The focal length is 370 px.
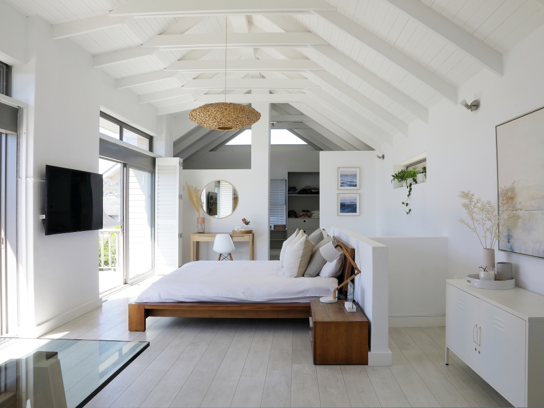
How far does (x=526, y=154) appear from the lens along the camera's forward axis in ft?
8.13

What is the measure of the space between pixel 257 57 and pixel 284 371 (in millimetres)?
5238

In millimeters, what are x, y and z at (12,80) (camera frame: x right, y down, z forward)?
(-2376, -1130, 3499)

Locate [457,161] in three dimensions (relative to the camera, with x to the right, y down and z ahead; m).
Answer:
(1.83, -0.42, 3.62)

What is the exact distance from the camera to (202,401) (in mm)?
2307

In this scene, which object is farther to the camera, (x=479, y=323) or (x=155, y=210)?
(x=155, y=210)

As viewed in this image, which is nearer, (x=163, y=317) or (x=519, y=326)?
(x=519, y=326)

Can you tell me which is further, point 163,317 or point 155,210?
point 155,210

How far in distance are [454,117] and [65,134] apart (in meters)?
3.99

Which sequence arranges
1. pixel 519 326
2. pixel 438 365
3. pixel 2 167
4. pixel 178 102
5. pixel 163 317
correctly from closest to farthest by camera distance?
pixel 519 326 → pixel 438 365 → pixel 2 167 → pixel 163 317 → pixel 178 102

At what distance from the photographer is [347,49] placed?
4.12m

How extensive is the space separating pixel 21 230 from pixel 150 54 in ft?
7.67

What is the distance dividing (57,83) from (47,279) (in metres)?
1.94

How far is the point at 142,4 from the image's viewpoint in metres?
3.44

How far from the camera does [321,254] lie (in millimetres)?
3412

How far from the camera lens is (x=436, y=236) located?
3.82 metres

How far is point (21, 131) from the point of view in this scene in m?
3.47

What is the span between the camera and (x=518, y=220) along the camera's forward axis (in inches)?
101

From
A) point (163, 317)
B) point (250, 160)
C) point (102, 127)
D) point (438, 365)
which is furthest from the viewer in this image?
point (250, 160)

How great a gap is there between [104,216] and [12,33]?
2.65 m

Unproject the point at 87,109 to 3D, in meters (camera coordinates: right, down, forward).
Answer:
(-2.12, -1.09, 4.38)

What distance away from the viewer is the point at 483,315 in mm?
2252

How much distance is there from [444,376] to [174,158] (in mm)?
5458
